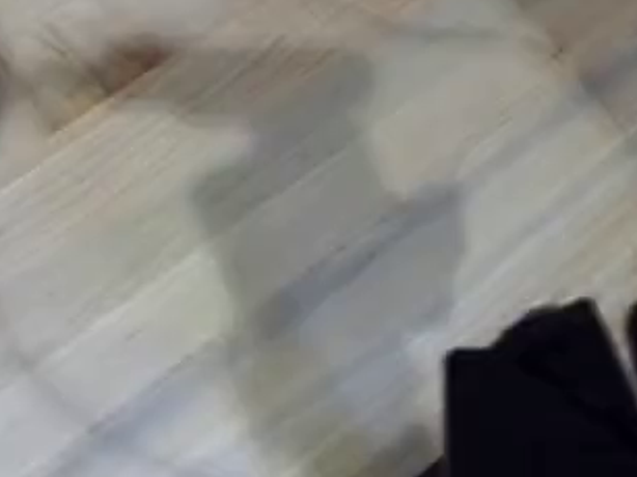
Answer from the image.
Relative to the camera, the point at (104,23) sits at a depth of 41.9 cm.
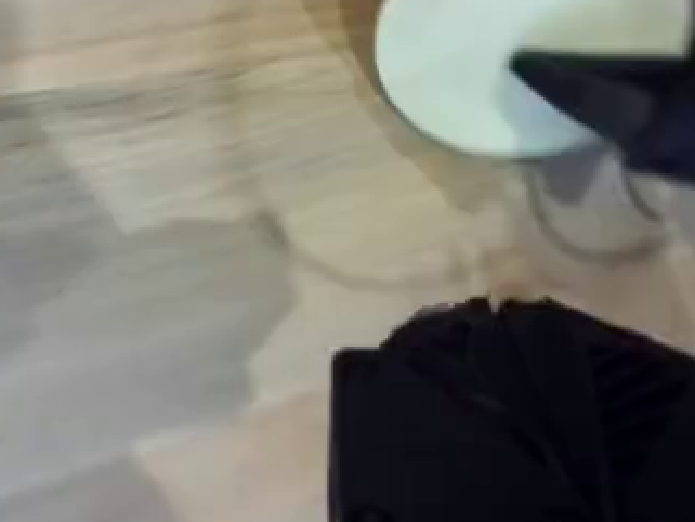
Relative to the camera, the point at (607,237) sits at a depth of 42.4 cm.
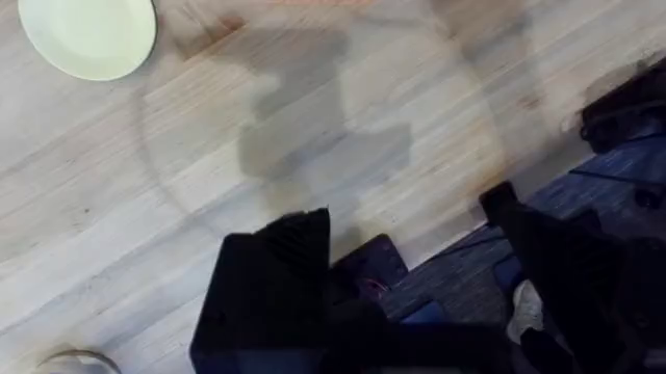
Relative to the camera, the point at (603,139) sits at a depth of 48.5 cm.
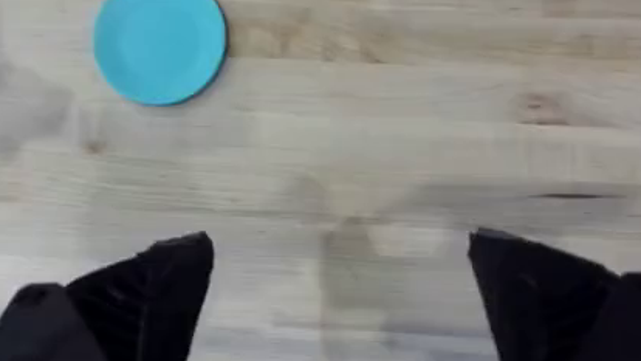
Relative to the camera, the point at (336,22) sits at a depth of 48.9 cm.
